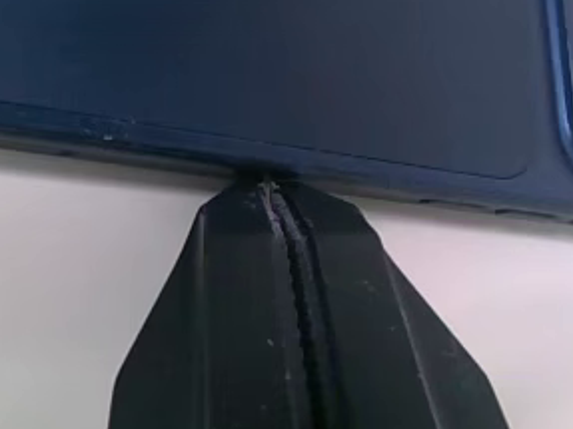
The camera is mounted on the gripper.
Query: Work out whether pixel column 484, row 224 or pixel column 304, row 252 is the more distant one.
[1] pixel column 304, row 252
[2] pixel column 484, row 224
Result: 2
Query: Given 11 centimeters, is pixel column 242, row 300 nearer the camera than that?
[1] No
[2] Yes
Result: 2
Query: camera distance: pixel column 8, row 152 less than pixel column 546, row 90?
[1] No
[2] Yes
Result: 2
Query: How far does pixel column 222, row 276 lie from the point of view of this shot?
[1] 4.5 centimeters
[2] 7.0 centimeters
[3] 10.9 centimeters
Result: 2
